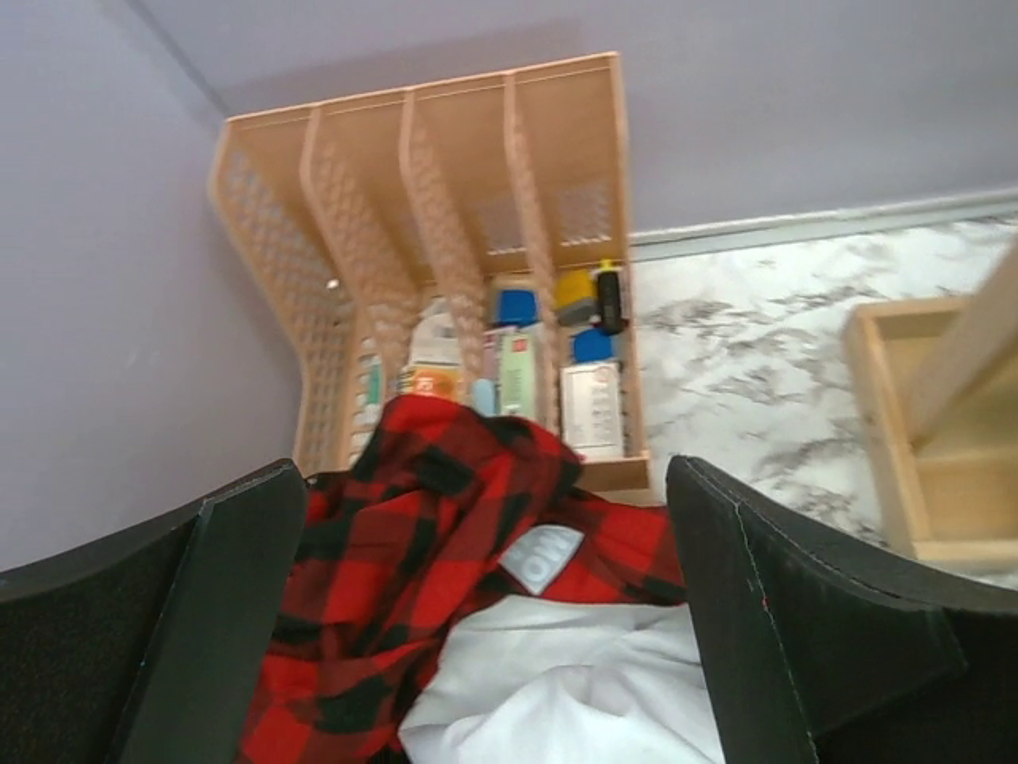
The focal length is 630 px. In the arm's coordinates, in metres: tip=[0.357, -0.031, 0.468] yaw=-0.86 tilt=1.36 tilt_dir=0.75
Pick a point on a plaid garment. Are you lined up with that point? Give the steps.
Plaid garment: pixel (430, 526)
Where the gripper would land if it went straight down: (585, 627)
Gap right in the image ≈ -0.088 m
Gap up in the image ≈ 0.053 m
Image right, in the arm's axes = (cos(yaw), sin(yaw)) = (cos(-0.86), sin(-0.86)) = (0.652, -0.758)
Image up, in the arm's axes = (-sin(yaw), cos(yaw)) = (0.758, 0.652)
Move = gap right × image right + gap up × image up = -0.088 × (0.652, -0.758) + 0.053 × (0.758, 0.652) = (-0.017, 0.101) m
Goal = tip + move = (0.357, -0.031) + (-0.017, 0.101) = (0.340, 0.070) m
Length of the move = √((-0.017)² + 0.101²) = 0.102 m
Lined up (within 0.02 m)? 0.102 ≥ 0.02, so no
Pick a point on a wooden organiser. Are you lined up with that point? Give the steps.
Wooden organiser: pixel (430, 175)
Where the gripper would land if it went straight down: (585, 627)
Gap right in the image ≈ -0.105 m
Gap up in the image ≈ 0.352 m
Image right, in the arm's axes = (cos(yaw), sin(yaw)) = (cos(-0.86), sin(-0.86)) = (0.652, -0.758)
Image up, in the arm's axes = (-sin(yaw), cos(yaw)) = (0.758, 0.652)
Move = gap right × image right + gap up × image up = -0.105 × (0.652, -0.758) + 0.352 × (0.758, 0.652) = (0.198, 0.309) m
Goal = tip + move = (0.357, -0.031) + (0.198, 0.309) = (0.555, 0.278) m
Length of the move = √(0.198² + 0.309²) = 0.367 m
Lined up (within 0.02 m)? 0.367 ≥ 0.02, so no
